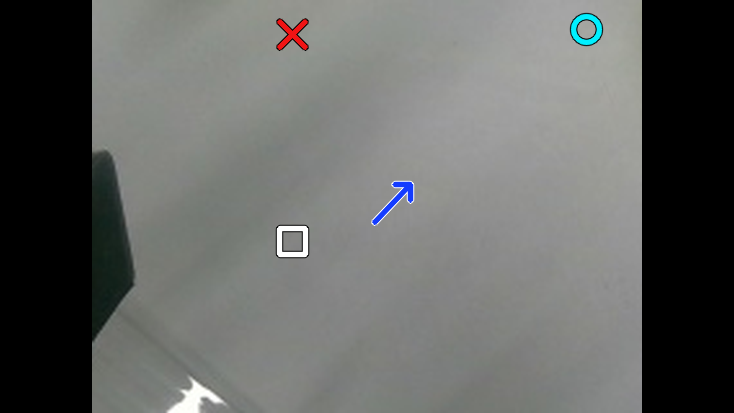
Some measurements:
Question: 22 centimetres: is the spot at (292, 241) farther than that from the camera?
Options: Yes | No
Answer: No

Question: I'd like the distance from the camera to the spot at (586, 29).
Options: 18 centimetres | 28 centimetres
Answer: 18 centimetres

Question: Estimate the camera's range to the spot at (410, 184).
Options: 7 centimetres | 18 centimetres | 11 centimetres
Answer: 18 centimetres

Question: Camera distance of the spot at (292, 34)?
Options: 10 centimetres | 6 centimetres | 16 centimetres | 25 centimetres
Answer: 16 centimetres

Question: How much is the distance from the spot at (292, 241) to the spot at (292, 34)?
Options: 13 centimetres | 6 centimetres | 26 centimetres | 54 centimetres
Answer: 6 centimetres

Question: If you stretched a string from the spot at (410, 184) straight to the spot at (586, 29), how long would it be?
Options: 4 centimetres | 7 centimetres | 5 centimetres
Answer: 7 centimetres

